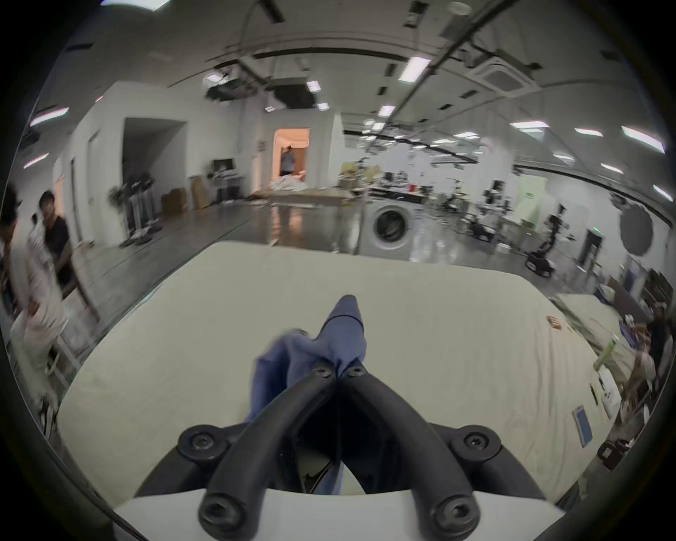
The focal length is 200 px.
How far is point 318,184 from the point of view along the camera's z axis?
633.2cm

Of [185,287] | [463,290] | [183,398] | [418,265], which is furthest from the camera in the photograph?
[418,265]

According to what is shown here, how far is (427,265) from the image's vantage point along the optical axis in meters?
0.99

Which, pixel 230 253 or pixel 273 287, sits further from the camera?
pixel 230 253

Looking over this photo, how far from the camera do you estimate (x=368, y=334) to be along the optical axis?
528mm

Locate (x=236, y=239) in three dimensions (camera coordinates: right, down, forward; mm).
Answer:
(-1445, -443, 2567)

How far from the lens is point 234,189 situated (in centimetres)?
509.9

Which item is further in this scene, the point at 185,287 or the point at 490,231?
the point at 490,231

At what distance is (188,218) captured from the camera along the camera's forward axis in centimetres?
351.7

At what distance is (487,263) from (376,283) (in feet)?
10.24

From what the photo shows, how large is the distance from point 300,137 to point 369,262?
21.579 ft

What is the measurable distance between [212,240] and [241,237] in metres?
0.43

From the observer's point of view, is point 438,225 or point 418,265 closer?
point 418,265

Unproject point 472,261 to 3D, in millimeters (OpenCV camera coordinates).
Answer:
(2174, -148, 2774)

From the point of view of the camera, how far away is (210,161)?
430.2cm

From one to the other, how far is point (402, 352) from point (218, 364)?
0.46 meters

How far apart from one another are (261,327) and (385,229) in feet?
6.06

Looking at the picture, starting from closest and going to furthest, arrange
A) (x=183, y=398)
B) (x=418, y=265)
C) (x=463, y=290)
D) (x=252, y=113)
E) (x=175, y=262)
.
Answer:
(x=183, y=398) → (x=463, y=290) → (x=418, y=265) → (x=175, y=262) → (x=252, y=113)

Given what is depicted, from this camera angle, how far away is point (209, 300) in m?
0.56

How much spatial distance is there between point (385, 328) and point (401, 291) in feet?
0.75

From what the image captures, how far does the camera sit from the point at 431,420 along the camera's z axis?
1.009 feet

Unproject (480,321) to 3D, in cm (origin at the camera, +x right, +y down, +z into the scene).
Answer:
(52.0, 18.6, 59.7)

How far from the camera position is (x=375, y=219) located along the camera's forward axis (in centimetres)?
196.7
